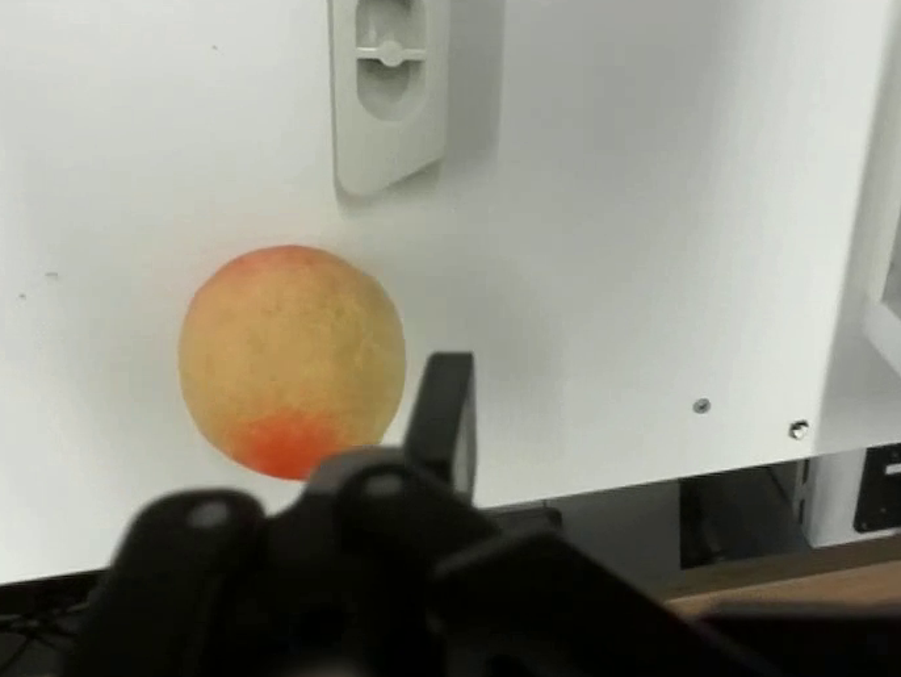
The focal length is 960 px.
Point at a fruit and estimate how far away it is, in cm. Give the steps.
Location: (292, 343)
Opposite edges: (188, 410), (393, 305)
Size in pixels = √((393 − 188)² + (410 − 305)²) = 230 px
Physical size ≈ 7.1 cm
Distance from the camera = focal length × physical size ÷ size in pixels = 960 × 7.1 ÷ 230 = 29.6 cm
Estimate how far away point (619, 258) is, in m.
0.368
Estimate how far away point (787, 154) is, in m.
0.359
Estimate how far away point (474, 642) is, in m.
0.093
